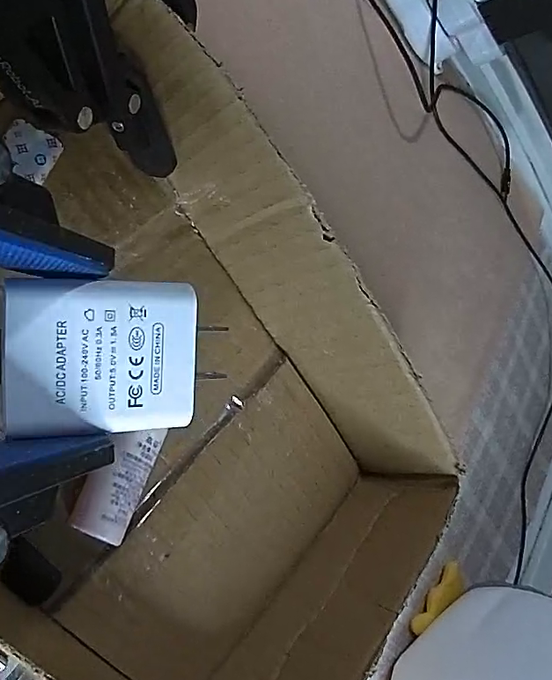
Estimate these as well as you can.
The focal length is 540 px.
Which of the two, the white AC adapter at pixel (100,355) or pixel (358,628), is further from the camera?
pixel (358,628)

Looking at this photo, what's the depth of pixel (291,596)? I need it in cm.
23.1 centimetres

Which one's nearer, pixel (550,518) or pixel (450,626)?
pixel (450,626)

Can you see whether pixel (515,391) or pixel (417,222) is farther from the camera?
pixel (515,391)

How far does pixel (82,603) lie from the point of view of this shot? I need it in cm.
17.6 centimetres

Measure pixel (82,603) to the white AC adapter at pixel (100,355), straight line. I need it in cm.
11.9 centimetres

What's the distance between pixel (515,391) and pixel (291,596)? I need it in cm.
27.5 centimetres

